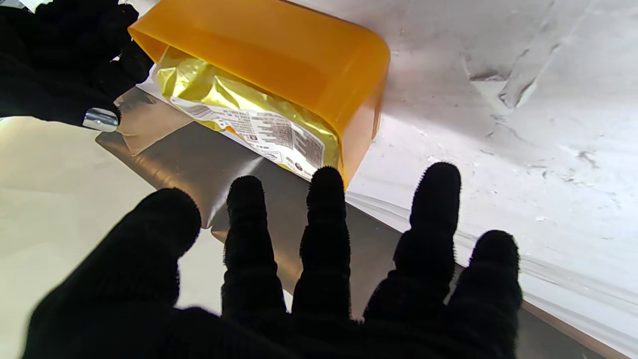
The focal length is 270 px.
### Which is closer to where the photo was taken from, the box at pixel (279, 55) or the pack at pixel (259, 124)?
The box

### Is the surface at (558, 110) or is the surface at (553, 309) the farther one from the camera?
The surface at (553, 309)

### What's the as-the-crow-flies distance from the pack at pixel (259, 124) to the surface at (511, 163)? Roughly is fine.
About 161mm

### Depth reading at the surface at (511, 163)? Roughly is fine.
About 173mm

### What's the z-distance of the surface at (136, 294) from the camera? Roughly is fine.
About 60mm

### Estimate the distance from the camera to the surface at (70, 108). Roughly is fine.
About 141mm

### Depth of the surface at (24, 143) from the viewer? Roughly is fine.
About 641mm

